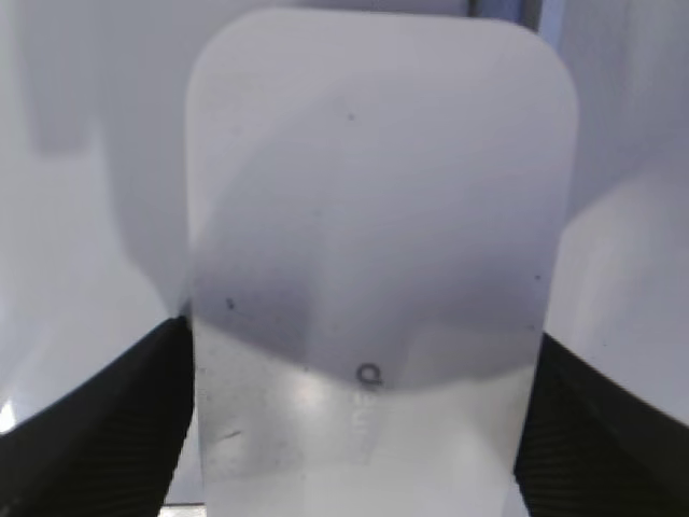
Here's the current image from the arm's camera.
<question>What's the sideways correction so the jaws line up with the white rounded plastic eraser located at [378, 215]?</question>
<answer>right: 6 millimeters</answer>
<question>What is the depth value of the white rounded plastic eraser?
A) 58 millimeters
B) 88 millimeters</question>
<answer>B)</answer>
